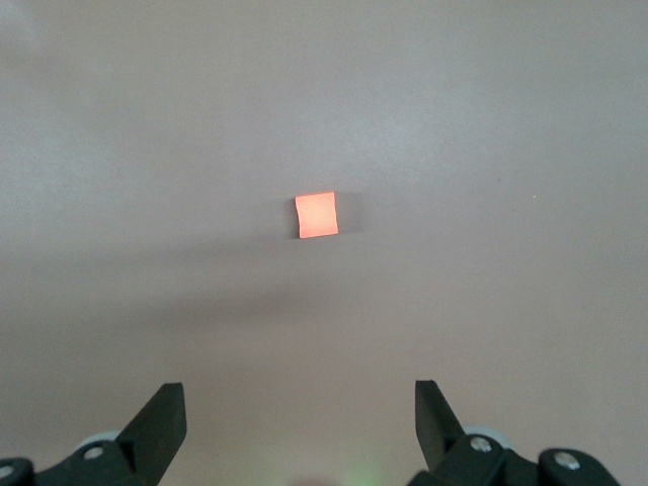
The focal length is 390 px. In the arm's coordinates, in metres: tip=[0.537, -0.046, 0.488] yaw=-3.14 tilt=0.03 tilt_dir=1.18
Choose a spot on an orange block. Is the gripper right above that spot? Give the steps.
Orange block: pixel (316, 208)
Where the gripper would land: (321, 236)
Gap right in the image ~ -0.006 m
Gap up in the image ~ 0.050 m
Image right, in the arm's axes = (cos(yaw), sin(yaw)) = (cos(-3.14), sin(-3.14)) = (-1.000, -0.002)
Image up, in the arm's axes = (-sin(yaw), cos(yaw)) = (0.002, -1.000)
Move = gap right * image right + gap up * image up = -0.006 * (-1.000, -0.002) + 0.050 * (0.002, -1.000) = (0.006, -0.050) m
New position = tip + move = (0.537, -0.046) + (0.006, -0.050) = (0.543, -0.096) m
Length of the move = sqrt(0.006**2 + (-0.050)**2) = 0.050 m
Lined up (within 0.02 m)? 0.050 >= 0.02, so no
